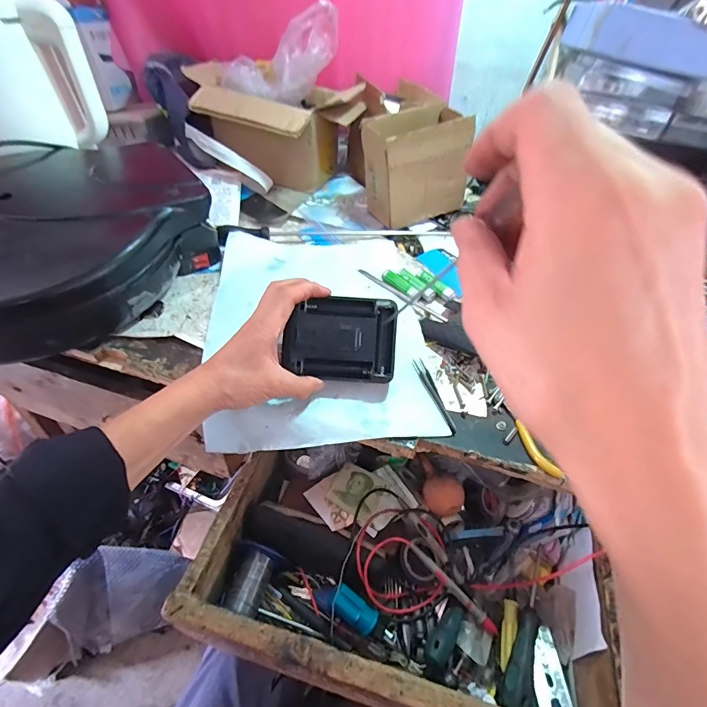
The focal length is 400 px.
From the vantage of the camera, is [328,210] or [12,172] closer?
[12,172]

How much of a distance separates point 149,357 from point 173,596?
0.24m

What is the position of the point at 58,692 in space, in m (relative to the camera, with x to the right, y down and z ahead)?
(-0.605, 0.695, 0.818)

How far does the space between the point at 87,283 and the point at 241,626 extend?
356 millimetres

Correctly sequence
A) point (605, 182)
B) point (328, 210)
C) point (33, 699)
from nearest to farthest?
point (605, 182)
point (328, 210)
point (33, 699)

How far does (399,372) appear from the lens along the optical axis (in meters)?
0.45

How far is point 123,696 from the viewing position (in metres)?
0.83

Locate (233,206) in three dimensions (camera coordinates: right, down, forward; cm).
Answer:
(-20.7, -25.2, 68.4)

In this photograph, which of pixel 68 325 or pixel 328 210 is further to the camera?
pixel 328 210

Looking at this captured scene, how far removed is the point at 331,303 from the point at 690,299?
32.5 cm

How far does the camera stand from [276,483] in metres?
0.52

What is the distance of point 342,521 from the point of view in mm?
453

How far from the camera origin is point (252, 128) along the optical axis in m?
0.66

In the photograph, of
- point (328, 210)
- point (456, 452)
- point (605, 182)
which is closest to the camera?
point (605, 182)

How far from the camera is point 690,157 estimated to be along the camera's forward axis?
0.56 m

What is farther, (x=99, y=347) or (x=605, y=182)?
(x=99, y=347)

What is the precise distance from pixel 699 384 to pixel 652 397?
0.061 ft

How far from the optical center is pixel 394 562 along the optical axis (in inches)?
17.82

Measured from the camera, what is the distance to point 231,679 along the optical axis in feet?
1.59

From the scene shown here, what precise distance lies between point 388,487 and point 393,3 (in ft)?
2.72

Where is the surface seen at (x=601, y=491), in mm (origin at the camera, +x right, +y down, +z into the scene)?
(81, 45, 131)

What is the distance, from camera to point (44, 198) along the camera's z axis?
45.2 cm

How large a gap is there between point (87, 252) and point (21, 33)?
14.13 inches
